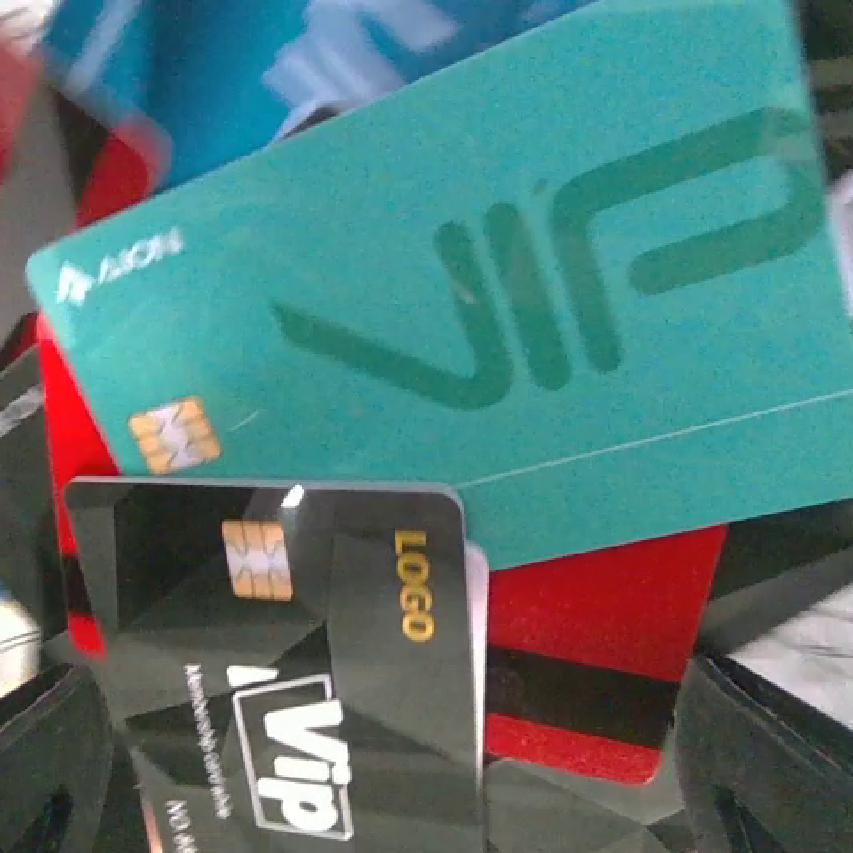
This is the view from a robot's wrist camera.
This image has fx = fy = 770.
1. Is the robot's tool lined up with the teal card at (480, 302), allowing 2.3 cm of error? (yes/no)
no
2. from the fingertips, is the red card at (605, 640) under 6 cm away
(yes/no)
yes
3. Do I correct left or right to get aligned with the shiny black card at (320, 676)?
Left, no doubt.
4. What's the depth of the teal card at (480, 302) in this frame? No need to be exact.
Roughly 8 cm.
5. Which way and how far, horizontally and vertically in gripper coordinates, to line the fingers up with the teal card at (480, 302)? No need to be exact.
You'd move 1 cm to the right and 5 cm up.
